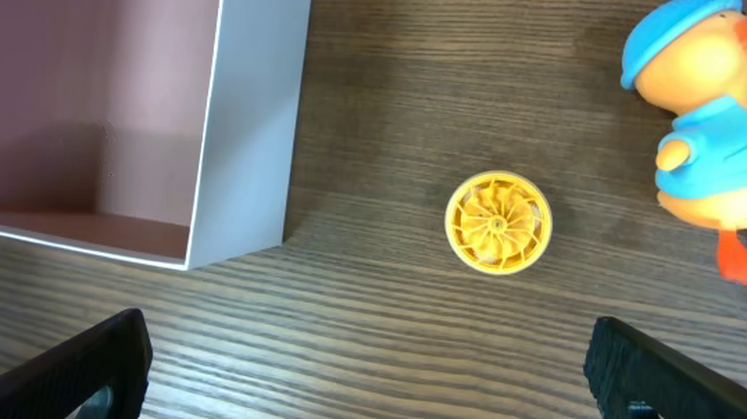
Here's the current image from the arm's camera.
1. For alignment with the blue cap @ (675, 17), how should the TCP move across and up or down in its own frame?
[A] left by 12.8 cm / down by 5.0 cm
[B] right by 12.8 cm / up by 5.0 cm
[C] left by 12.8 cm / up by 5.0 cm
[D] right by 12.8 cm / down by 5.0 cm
[B] right by 12.8 cm / up by 5.0 cm
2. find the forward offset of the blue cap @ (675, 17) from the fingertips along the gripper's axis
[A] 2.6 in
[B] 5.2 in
[B] 5.2 in
